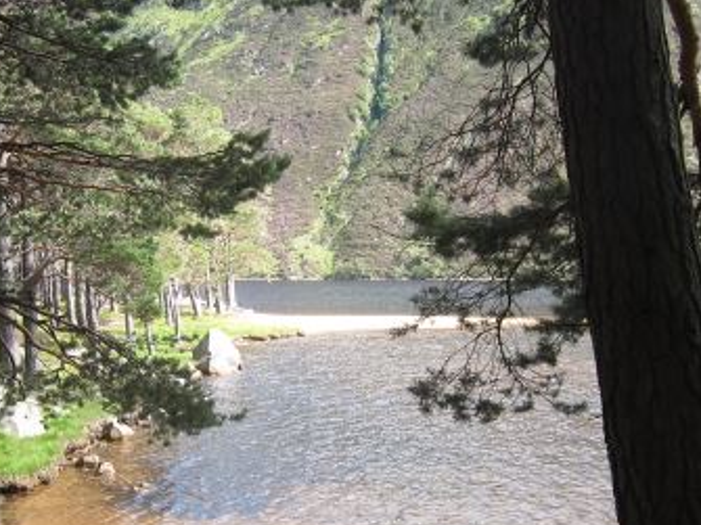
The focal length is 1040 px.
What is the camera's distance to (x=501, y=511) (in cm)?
1687

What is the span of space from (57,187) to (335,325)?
52356mm

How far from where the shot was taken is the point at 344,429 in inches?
983

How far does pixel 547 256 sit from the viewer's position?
23.4ft

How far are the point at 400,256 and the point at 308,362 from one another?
3138 centimetres

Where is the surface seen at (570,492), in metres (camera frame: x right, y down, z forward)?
(3.72, 3.94, 17.90)

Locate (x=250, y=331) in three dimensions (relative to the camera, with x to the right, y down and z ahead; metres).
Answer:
(-5.20, 3.58, 53.10)

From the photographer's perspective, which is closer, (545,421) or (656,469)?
(656,469)

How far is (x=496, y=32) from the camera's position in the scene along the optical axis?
20.3ft

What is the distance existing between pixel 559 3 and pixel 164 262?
3586 centimetres

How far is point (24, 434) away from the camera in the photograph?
20810 mm

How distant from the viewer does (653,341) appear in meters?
3.42

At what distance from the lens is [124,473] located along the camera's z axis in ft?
65.9

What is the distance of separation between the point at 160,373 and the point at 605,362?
504 centimetres

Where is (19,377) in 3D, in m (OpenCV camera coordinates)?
(-3.07, 1.07, 9.34)

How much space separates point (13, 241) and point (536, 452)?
1161 centimetres

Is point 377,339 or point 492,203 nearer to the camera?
point 492,203

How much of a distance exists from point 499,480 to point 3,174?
14.2 m

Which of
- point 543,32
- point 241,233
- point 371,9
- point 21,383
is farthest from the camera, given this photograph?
point 241,233

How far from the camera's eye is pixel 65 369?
8.18 metres

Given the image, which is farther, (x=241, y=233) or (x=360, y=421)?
(x=241, y=233)

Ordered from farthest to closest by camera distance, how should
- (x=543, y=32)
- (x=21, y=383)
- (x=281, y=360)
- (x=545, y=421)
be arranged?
1. (x=281, y=360)
2. (x=545, y=421)
3. (x=21, y=383)
4. (x=543, y=32)

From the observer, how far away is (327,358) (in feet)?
140
